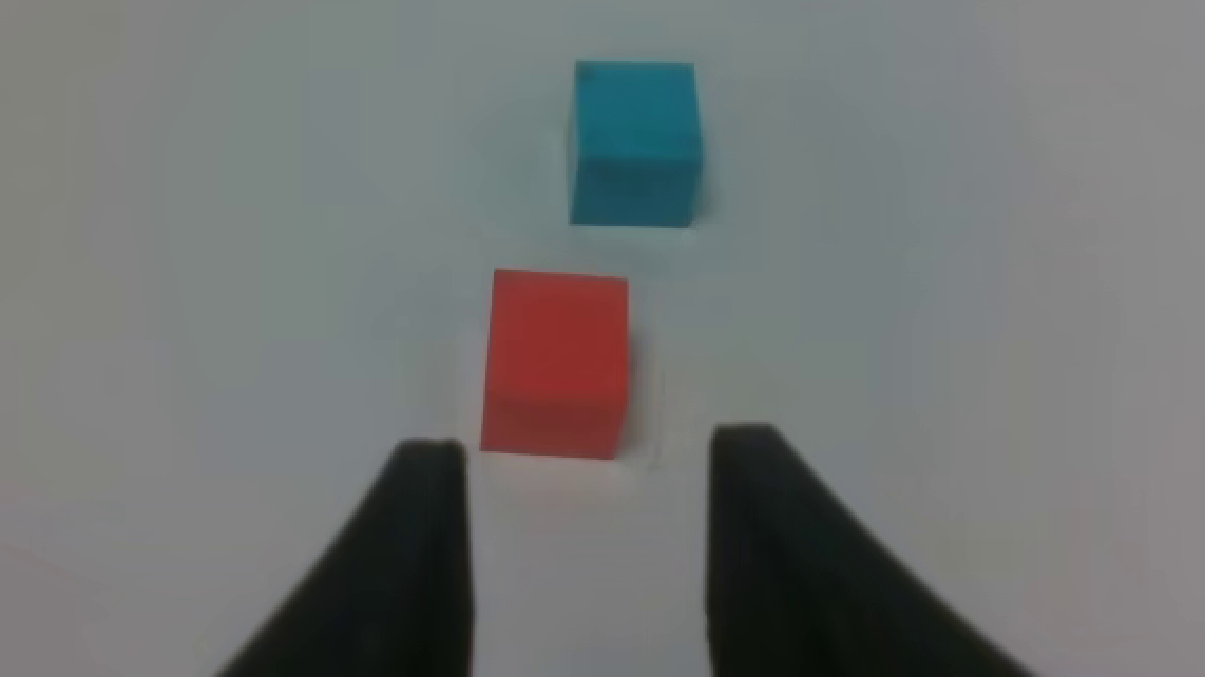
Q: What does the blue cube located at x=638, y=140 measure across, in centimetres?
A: about 4 cm
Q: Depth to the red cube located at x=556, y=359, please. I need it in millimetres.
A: about 362 mm
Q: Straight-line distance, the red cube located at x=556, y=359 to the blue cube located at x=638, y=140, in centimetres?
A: about 8 cm
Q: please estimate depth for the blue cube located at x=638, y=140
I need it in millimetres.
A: about 410 mm
